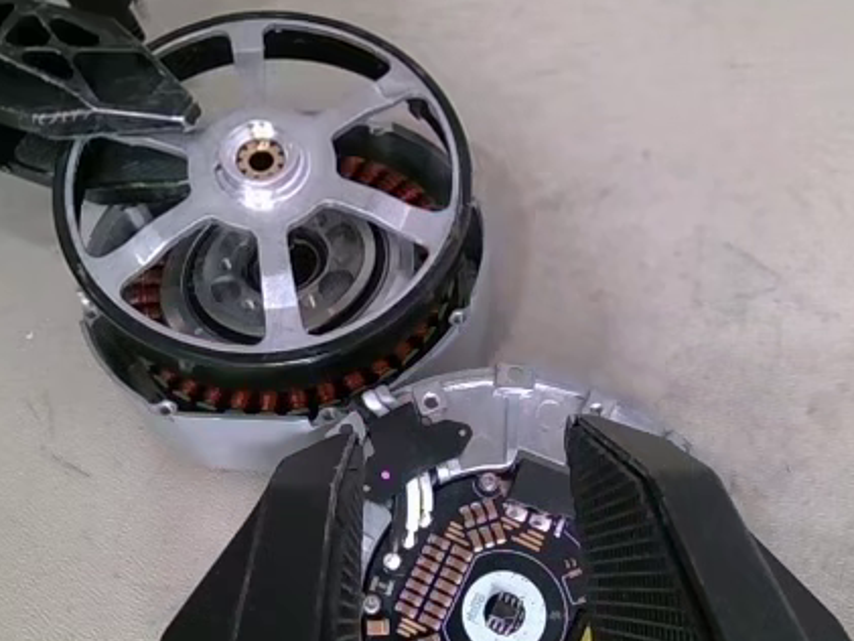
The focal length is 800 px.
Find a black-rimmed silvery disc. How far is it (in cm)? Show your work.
Position in the image: (317, 289)
Endpoints: (151, 356), (398, 50)
Apparent size = sqrt((398 - 151)^2 + (356 - 50)^2) = 393 px
Physical size ≈ 8.1 cm
Depth = focal length * physical size / apparent size = 800 * 8.1 / 393 = 16.5 cm
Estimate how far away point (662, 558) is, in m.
0.070
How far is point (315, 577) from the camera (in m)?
0.069
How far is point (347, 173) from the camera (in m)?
0.170
